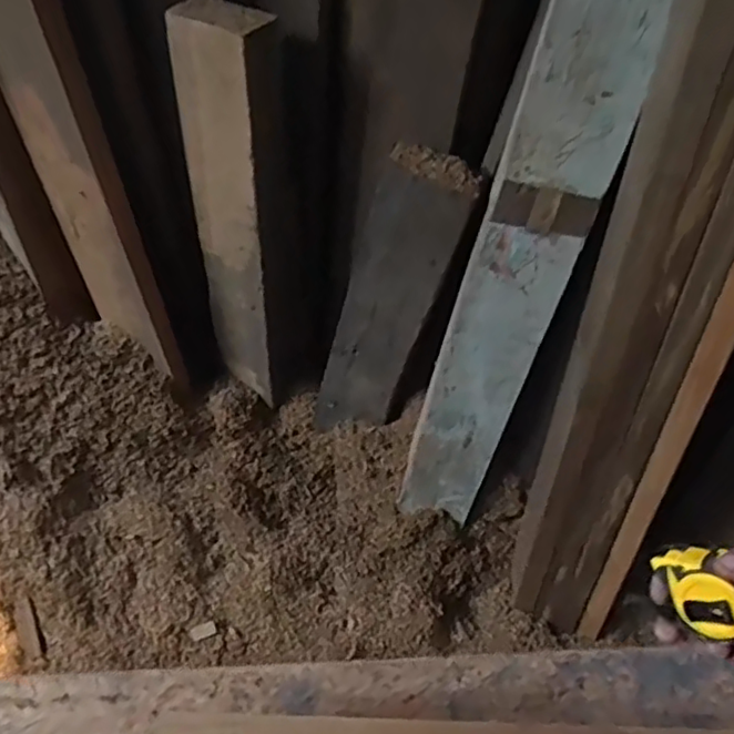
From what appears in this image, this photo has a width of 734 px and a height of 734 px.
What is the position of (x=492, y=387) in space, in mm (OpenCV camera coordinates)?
(183, 30, 1002)

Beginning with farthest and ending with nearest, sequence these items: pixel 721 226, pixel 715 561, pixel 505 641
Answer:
pixel 505 641 > pixel 721 226 > pixel 715 561

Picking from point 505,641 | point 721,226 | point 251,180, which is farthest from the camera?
point 505,641

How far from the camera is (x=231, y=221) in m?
0.958

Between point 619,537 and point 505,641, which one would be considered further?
point 505,641

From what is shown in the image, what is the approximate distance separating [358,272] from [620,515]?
50.1 centimetres

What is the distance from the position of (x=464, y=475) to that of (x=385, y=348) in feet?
0.840

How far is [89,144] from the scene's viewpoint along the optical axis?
2.879 feet

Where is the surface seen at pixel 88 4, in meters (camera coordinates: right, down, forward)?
(-0.333, -0.432, 0.821)

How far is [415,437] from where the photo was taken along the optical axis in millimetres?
1096

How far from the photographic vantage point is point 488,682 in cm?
70.7

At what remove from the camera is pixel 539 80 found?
723mm

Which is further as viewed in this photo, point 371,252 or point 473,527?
point 473,527

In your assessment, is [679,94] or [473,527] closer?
[679,94]

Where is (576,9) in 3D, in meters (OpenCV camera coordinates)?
(0.203, -0.348, 0.670)

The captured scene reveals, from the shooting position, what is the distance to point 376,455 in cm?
116.8

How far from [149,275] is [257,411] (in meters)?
0.310

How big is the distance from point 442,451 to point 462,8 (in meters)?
0.627

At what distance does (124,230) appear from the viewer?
38.16 inches

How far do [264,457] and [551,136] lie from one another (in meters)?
0.734

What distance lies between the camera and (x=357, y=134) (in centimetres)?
90.3

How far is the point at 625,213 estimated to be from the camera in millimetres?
730

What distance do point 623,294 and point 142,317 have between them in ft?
2.315
